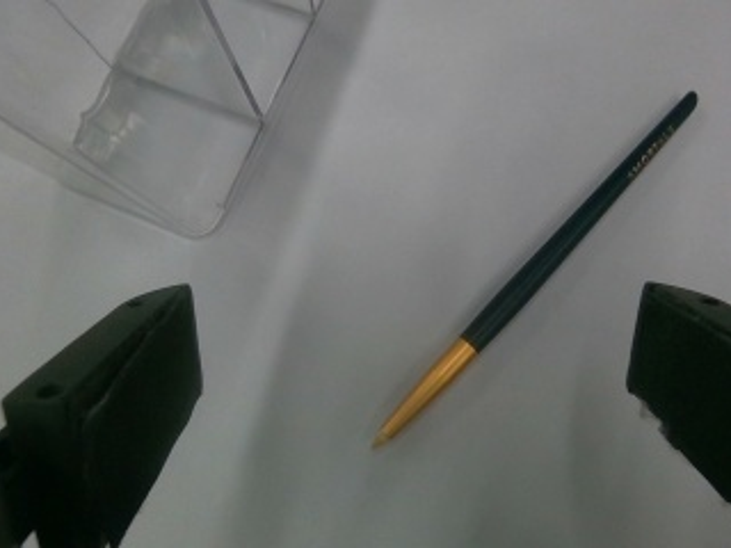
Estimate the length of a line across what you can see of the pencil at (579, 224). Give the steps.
Actual size ≈ 14.8 cm
Opposite edges: (374, 446), (695, 100)
Apparent size = √((695 − 374)² + (446 − 100)²) = 472 px
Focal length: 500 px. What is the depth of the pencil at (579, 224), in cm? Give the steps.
Distance from the camera = focal length × actual size / apparent size = 500 × 14.8 / 472 = 15.7 cm
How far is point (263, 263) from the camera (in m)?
0.154
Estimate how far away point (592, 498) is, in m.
0.140
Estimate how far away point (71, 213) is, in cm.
15.8
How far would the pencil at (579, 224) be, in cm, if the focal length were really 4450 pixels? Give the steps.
Distance from the camera = focal length × actual size / apparent size = 4450 × 14.8 / 472 = 139.5 cm
